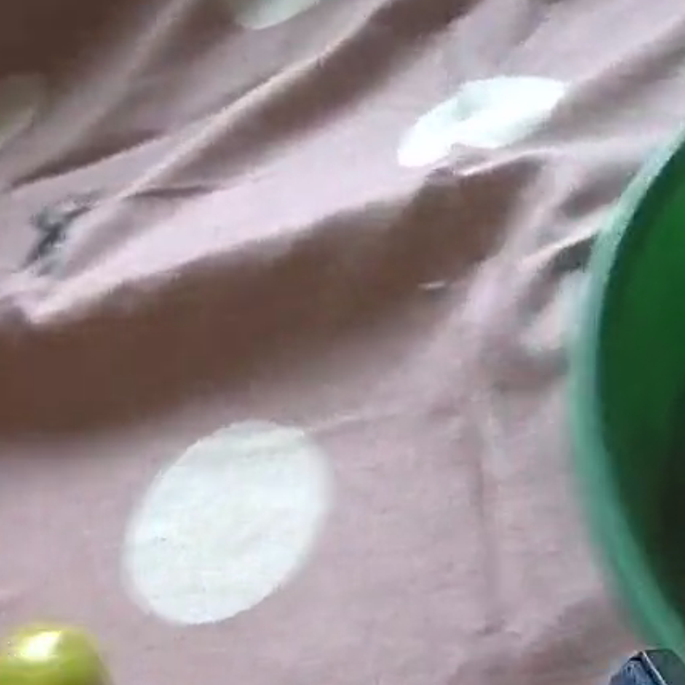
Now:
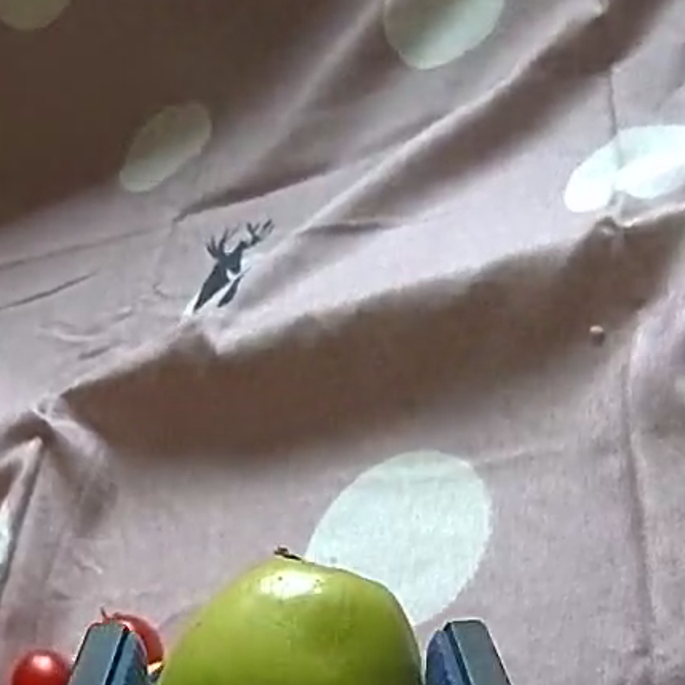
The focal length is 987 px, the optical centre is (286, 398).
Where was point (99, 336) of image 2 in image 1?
out of view
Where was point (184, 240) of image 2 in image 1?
[8, 213]
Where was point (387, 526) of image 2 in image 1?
[212, 502]
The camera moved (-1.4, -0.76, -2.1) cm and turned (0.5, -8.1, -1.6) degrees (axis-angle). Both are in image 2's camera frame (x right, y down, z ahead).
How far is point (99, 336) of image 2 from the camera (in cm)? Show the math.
Same point in image 1: out of view, so can't triangulate
Estimated depth ≈ 48.8 cm
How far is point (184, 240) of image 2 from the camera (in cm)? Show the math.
Same point in image 1: (8, 213)
Lens distortion: too large to triangulate
Estimated depth ≈ 50.5 cm
